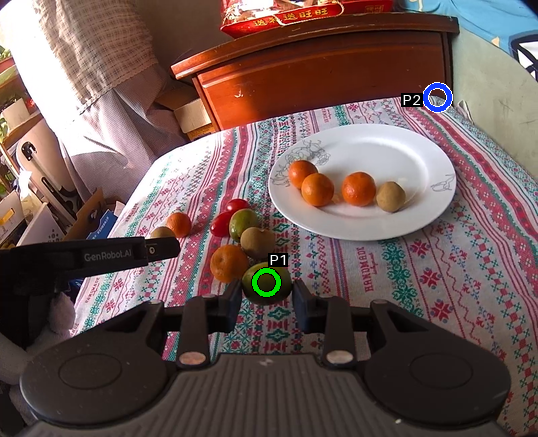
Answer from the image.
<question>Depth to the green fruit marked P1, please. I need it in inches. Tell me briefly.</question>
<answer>Around 5.2 inches.</answer>
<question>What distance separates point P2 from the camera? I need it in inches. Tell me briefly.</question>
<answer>Somewhere near 12.4 inches.</answer>
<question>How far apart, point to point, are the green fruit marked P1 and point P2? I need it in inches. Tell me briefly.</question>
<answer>Looks like 16.9 inches.</answer>
